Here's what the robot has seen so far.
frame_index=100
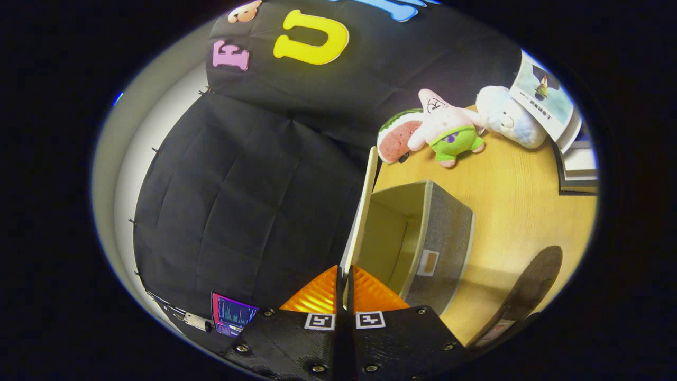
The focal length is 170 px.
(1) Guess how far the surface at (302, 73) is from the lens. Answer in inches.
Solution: approx. 22.6 inches
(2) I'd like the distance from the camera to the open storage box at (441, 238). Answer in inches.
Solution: approx. 8.2 inches
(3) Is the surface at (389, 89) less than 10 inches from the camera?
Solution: no
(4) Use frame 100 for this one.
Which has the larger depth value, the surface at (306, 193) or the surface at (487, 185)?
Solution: the surface at (306, 193)
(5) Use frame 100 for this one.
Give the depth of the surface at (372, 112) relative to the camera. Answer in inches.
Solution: approx. 27.3 inches
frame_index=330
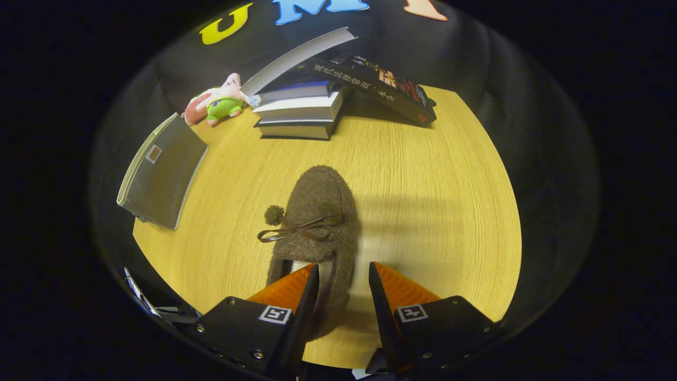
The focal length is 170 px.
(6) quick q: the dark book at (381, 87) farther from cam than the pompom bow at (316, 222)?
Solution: yes
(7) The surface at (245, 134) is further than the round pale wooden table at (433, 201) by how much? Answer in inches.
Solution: approx. 5.5 inches
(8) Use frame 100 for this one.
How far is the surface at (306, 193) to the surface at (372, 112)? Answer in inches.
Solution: approx. 23.9 inches
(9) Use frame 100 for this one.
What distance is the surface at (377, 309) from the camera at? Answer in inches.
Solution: approx. 3.1 inches
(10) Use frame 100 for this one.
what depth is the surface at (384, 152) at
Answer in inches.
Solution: approx. 24.2 inches
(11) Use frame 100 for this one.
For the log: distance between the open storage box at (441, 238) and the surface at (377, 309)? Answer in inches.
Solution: approx. 6.8 inches
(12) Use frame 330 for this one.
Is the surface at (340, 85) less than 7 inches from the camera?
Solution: no
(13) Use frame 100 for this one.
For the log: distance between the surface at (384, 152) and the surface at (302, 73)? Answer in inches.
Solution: approx. 22.1 inches
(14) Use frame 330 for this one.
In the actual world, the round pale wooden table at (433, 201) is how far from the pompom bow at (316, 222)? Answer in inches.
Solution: approx. 6.3 inches
